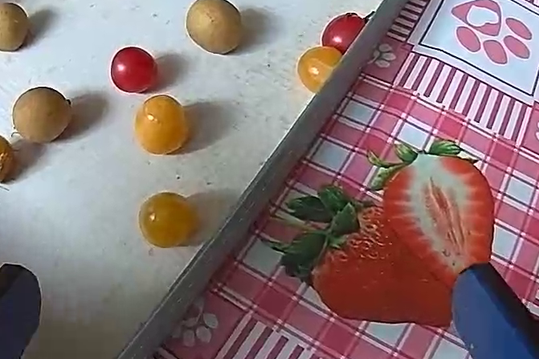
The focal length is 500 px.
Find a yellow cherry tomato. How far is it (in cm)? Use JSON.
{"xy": [165, 219], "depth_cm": 17.8}
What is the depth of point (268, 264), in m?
0.184
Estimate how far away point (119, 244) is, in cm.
19.1
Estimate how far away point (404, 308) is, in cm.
16.9
